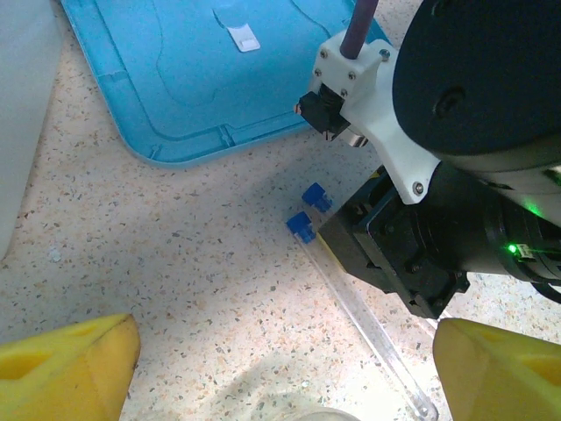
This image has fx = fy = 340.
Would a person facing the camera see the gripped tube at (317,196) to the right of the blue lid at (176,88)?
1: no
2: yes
1
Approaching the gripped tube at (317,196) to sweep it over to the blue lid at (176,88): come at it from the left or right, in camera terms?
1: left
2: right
2
